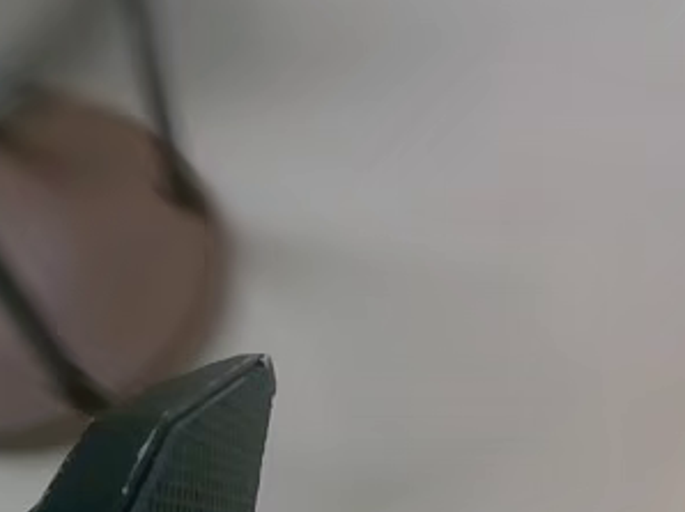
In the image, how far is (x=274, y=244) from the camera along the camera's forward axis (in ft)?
0.925

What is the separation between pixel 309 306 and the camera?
274mm

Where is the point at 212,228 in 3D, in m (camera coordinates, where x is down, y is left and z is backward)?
(-0.008, 0.038, -0.283)

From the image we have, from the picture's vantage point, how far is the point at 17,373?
0.255 m

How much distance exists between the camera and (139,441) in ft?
0.250

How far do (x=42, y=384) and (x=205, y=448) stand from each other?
185 mm

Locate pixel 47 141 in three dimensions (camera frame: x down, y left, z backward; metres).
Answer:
(-0.033, 0.085, -0.283)

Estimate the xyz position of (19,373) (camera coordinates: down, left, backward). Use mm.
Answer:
(31, 84, -255)

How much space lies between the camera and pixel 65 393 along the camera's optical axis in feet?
0.836

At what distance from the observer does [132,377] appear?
0.849ft

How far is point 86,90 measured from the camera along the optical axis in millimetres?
300

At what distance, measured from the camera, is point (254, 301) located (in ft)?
0.896

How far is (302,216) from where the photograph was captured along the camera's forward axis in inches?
11.27
